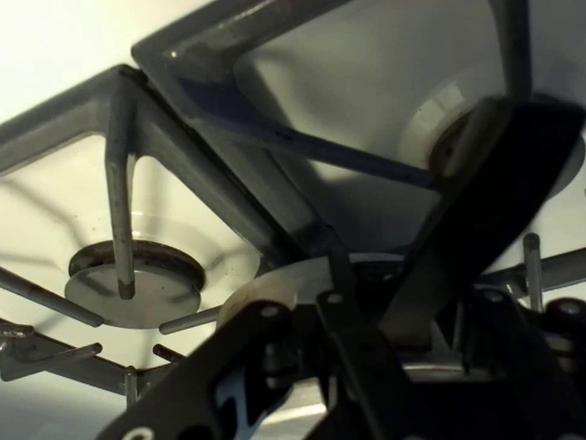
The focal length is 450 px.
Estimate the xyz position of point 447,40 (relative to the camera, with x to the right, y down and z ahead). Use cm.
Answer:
(6.1, -7.1, 17.5)

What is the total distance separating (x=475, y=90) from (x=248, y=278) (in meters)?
0.19

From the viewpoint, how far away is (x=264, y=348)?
0.359 ft

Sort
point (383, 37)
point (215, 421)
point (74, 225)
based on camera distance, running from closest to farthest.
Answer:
point (215, 421) < point (383, 37) < point (74, 225)

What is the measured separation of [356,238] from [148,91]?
0.498 ft

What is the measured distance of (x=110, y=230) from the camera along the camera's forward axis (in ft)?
0.86

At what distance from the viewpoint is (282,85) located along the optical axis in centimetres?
18.6

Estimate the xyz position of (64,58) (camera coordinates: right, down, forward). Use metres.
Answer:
(-0.076, -0.054, 0.154)

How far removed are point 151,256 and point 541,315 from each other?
0.21 meters

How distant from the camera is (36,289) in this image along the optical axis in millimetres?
235

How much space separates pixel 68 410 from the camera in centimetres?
42.9

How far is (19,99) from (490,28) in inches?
6.99

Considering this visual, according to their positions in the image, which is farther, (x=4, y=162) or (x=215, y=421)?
(x=4, y=162)

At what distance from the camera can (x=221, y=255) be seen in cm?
28.6

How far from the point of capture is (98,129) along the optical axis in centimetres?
16.7

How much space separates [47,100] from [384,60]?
128 millimetres

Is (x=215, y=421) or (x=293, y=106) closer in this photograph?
(x=215, y=421)

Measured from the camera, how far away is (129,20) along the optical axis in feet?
0.48

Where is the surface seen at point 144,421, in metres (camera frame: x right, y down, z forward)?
(-0.027, 0.037, 0.084)

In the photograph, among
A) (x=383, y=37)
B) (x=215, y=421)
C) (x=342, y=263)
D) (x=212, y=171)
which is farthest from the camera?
(x=212, y=171)

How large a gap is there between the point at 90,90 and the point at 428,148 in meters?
0.15

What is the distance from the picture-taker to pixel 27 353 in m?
0.33

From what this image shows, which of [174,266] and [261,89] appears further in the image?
[174,266]
